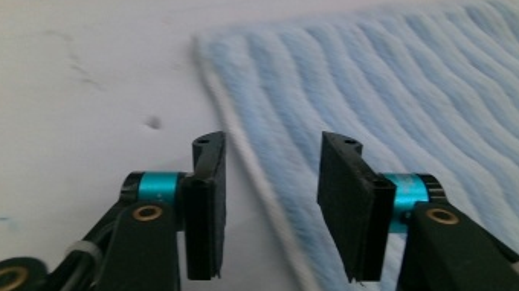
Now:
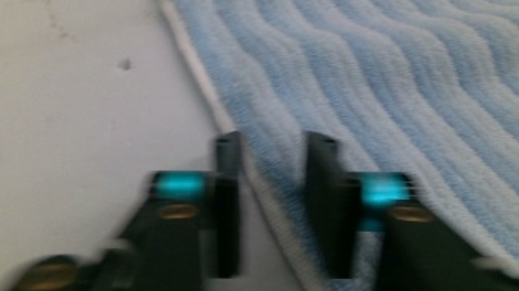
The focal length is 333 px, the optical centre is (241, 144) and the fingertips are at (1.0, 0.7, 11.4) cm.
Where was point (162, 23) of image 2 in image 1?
[204, 89]
